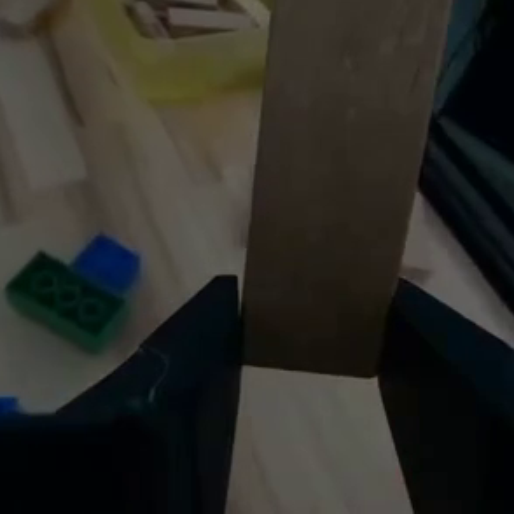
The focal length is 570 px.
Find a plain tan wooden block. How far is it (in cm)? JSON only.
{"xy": [187, 21], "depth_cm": 50.2}
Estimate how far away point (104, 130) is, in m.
0.446
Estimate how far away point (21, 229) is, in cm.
37.7
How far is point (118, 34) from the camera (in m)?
0.465
